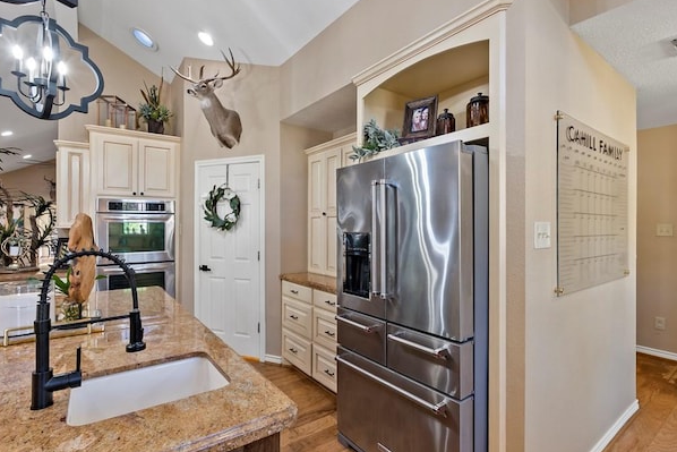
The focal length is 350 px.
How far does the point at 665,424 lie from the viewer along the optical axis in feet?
7.83

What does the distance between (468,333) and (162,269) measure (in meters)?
3.51

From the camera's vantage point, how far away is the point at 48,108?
1772 mm

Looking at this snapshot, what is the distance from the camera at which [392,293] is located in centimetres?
180

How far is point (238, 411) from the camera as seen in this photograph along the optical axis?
86 centimetres

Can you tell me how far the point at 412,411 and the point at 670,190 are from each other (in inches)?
144

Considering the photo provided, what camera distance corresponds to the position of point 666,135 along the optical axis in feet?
11.4

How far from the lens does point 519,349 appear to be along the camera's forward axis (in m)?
1.57

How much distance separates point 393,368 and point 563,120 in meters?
1.55

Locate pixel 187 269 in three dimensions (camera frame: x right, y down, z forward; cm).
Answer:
(-169, 48, 390)

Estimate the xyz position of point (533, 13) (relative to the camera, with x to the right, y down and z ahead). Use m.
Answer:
(0.91, -0.99, 1.59)

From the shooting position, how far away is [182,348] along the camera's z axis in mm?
1295

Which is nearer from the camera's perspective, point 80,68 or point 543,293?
point 543,293

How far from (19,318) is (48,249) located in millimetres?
3255

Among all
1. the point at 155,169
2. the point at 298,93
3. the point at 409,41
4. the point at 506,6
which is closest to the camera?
the point at 506,6

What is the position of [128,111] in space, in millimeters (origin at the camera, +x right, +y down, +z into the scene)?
(-2390, -1302, 3967)

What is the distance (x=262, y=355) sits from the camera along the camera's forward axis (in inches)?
142

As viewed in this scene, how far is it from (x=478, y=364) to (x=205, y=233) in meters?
3.13

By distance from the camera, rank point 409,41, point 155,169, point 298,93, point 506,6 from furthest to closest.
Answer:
1. point 155,169
2. point 298,93
3. point 409,41
4. point 506,6

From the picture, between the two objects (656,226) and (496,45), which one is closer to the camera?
(496,45)

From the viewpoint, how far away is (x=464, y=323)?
153 cm

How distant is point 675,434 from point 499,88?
260 centimetres

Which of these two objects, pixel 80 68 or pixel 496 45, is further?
pixel 80 68
